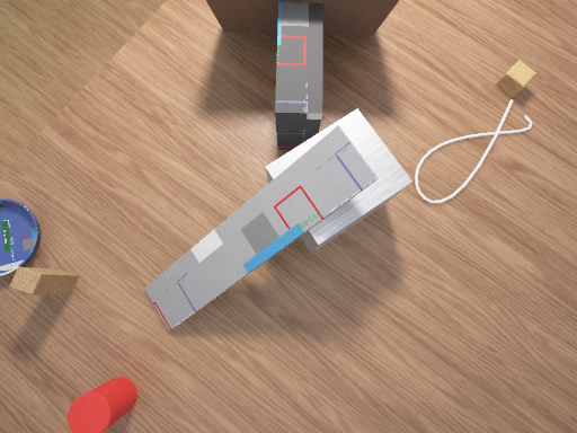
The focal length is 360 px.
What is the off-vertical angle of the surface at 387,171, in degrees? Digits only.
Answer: 90
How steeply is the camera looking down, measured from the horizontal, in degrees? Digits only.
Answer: 79
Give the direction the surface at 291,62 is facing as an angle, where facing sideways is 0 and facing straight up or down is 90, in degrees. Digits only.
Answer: 90
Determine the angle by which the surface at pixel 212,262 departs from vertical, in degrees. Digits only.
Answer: 62
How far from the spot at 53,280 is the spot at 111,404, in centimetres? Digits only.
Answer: 12.3
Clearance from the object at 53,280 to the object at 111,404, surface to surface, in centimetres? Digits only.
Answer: 9.4
